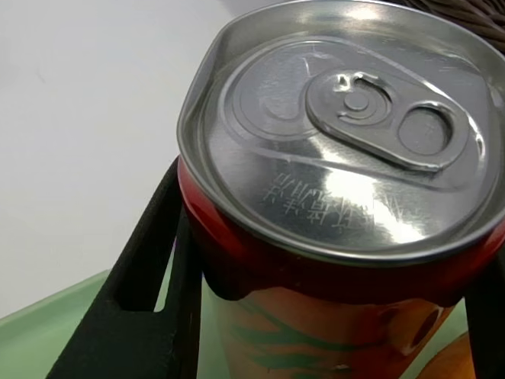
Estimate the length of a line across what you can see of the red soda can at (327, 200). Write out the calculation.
Actual span ≈ 6.5 cm
Endpoints: (187, 94), (458, 300)
Span in the image = √((458 - 187)² + (300 - 94)²) = 340 px
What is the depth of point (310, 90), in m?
0.10
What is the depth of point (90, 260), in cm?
22.2
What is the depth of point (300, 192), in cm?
8.4
